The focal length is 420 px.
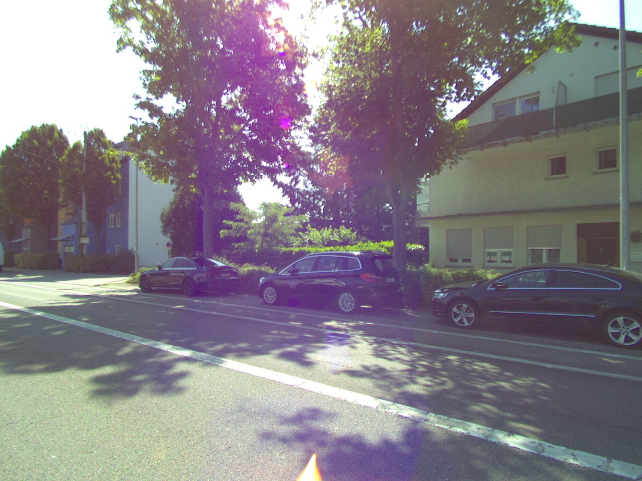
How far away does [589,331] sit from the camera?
25.6 feet

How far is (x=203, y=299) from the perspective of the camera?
564 inches

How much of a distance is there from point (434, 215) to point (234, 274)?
10.7m

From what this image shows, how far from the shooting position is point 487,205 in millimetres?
19299

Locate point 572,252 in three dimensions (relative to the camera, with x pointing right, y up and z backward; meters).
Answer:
(9.68, -0.46, -16.95)

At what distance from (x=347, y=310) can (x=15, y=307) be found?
8.89 meters

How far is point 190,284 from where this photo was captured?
14871 millimetres

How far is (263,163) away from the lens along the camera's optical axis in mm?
20019

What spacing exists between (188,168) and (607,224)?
17.0 metres

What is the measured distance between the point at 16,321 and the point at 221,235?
14.4m

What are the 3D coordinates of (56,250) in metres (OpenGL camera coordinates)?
(-28.44, -1.10, -42.39)

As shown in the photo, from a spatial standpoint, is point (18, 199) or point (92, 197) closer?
point (92, 197)

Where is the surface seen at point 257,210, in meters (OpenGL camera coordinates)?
(-3.60, 1.66, -23.18)

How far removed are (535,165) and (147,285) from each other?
16722mm

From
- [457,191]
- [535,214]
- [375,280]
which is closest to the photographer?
[375,280]

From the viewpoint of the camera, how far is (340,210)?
1590 inches

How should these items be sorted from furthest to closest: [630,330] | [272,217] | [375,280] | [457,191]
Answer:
1. [272,217]
2. [457,191]
3. [375,280]
4. [630,330]

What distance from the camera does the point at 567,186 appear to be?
56.1 ft

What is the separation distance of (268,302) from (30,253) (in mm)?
34956

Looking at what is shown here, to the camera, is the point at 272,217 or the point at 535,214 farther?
the point at 272,217

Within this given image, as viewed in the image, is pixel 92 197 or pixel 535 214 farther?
pixel 92 197

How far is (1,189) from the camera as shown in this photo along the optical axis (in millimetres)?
36261

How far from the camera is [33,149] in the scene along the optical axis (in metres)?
35.5
